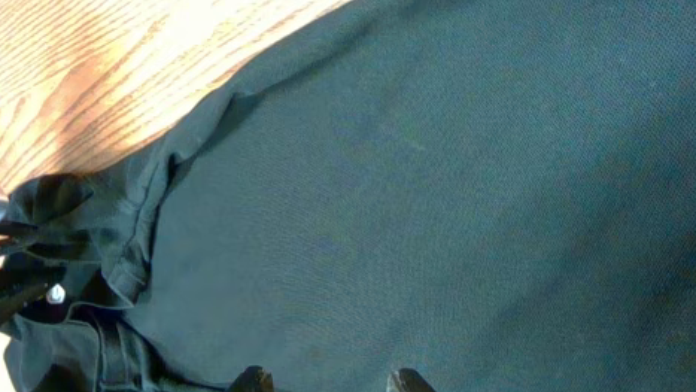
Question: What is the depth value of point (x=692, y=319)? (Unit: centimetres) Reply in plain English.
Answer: 17cm.

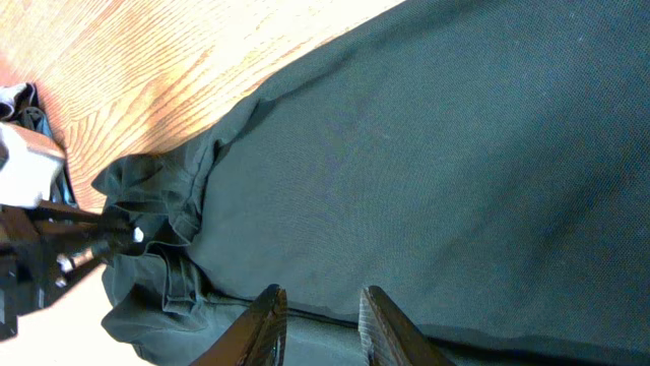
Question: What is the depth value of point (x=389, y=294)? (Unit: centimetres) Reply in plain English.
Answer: 23cm.

